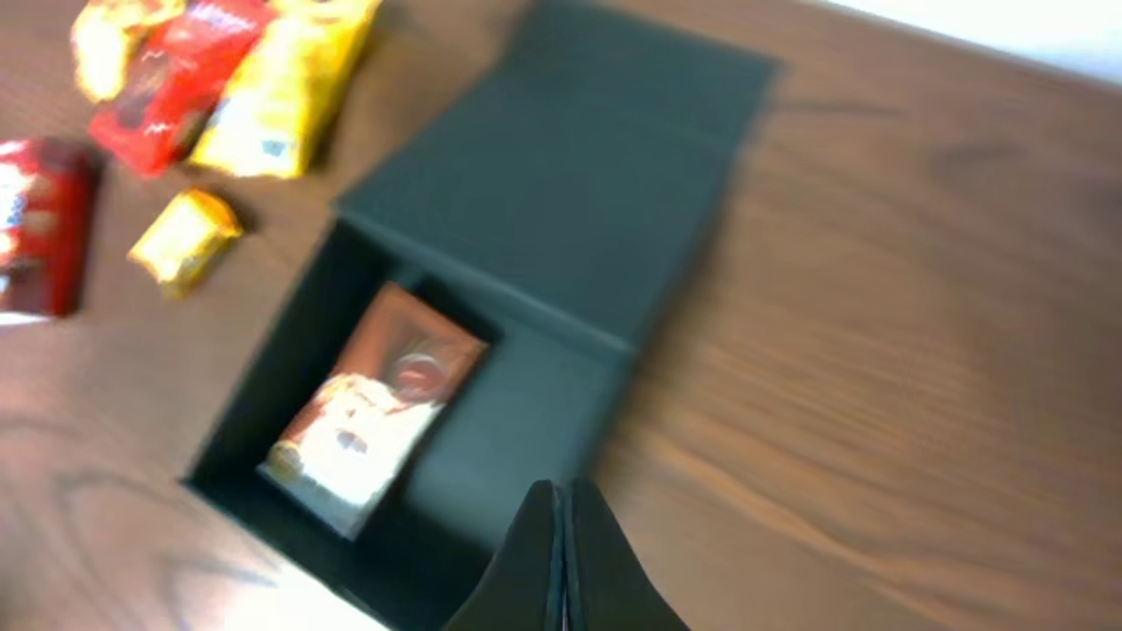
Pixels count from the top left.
**the brown packet near (333, 463) how wide
Tell me briefly.**
About 2.8 in across.

**Could you tell me how long the brown packet near (333, 463) is in the real world? Tell me briefly.**
I'd put the brown packet near (333, 463) at 5.8 in.

**How far does the red snack packet near (44, 163) lie from the point of view of this shot? Tell me briefly.**
Around 17.3 in.

**Which is closer: the brown packet near (333, 463), the yellow packet near (277, 106)? Tell me briefly.**
That's the brown packet.

